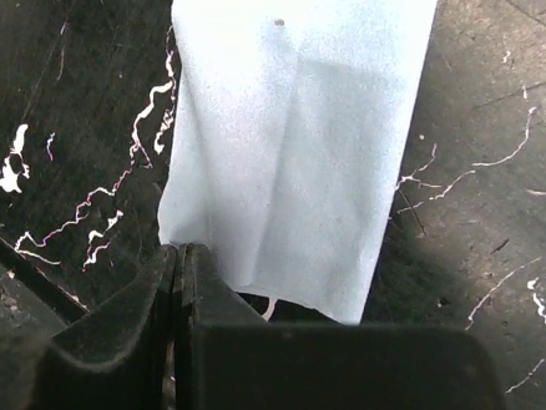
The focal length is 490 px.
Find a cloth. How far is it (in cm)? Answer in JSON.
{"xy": [304, 106], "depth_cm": 13.1}
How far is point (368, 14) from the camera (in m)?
0.120
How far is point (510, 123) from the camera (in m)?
0.116
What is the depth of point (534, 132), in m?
0.114
